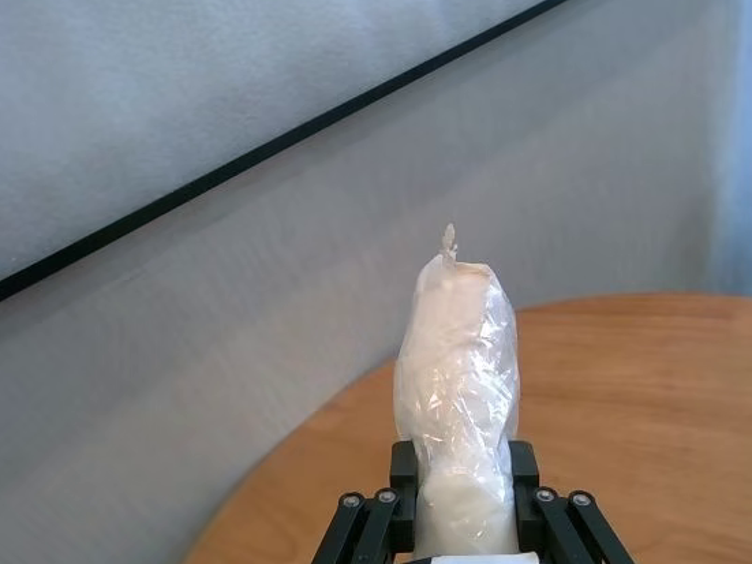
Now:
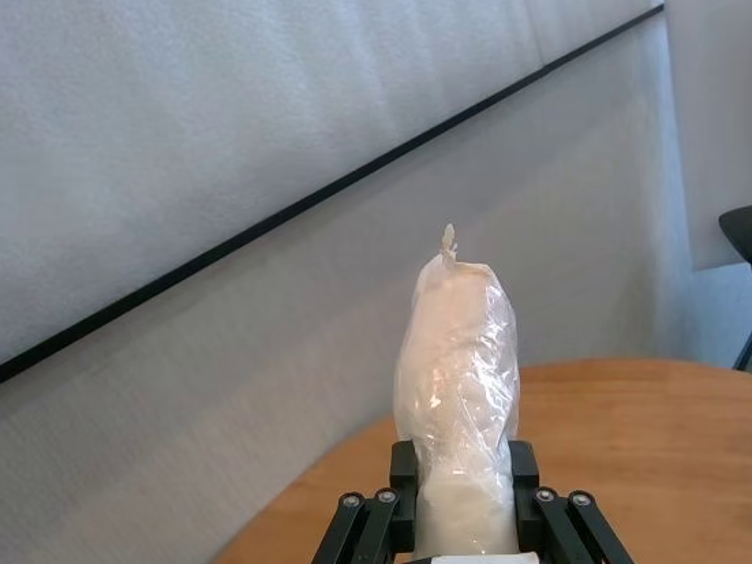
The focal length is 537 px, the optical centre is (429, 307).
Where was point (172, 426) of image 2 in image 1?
[205, 341]
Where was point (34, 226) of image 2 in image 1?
[57, 118]
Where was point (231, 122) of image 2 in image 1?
[266, 11]
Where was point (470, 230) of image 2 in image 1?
[520, 149]
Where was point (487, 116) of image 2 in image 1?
[548, 21]
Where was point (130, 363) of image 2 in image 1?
[161, 273]
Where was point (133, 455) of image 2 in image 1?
[166, 367]
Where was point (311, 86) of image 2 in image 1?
out of view
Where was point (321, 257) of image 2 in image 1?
[361, 170]
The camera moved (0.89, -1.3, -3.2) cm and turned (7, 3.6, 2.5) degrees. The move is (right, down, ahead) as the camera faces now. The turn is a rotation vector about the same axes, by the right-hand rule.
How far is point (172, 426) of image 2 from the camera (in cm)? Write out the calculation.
In image 1: (205, 341)
Lens distortion: small
Corrected for the turn = (205, 341) rotated by (-7, -3.6, -2.5) degrees = (163, 421)
Disparity in x = 163 - 172 = -9 px, too small to triangulate
Estimated depth ≈ 46.7 cm
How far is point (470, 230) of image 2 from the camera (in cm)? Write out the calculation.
In image 1: (520, 149)
Lens distortion: small
Corrected for the turn = (520, 149) rotated by (-7, -3.6, -2.5) degrees = (478, 216)
Disparity in y = 216 - 230 = -14 px
Pixels from centre = 216 - 307 = -91 px
Depth = (focal length · move down - pixels from centre · move ahead) / disparity = (537 · (-1.3) - (-91) · (-3.2)) / (-14) = (-698.1 - 291.2) / (-14) = -989.3 / (-14) = 70.7 cm
